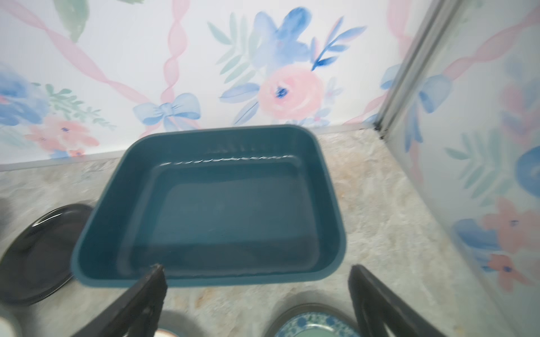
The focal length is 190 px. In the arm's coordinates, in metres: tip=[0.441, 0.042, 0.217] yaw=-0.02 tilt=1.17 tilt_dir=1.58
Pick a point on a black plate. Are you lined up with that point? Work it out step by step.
Black plate: pixel (34, 264)
Going straight down, the gripper lands at: (269, 317)
Offset right in the image ~ -0.381 m
Offset up in the image ~ 0.061 m
Image right, in the arm's axes = (cos(yaw), sin(yaw)) = (cos(-0.02), sin(-0.02)) = (1.000, -0.020)
Image up, in the arm's axes = (-sin(yaw), cos(yaw)) = (0.020, 1.000)
Move = offset right * image right + offset up * image up = -0.381 * (1.000, -0.020) + 0.061 * (0.020, 1.000) = (-0.380, 0.069) m
New position = tip + move = (0.441, 0.042) + (-0.380, 0.069) = (0.061, 0.111) m
Length of the move = sqrt((-0.380)**2 + 0.069**2) = 0.386 m
Lined up (within 0.02 m)? 0.386 >= 0.02, so no
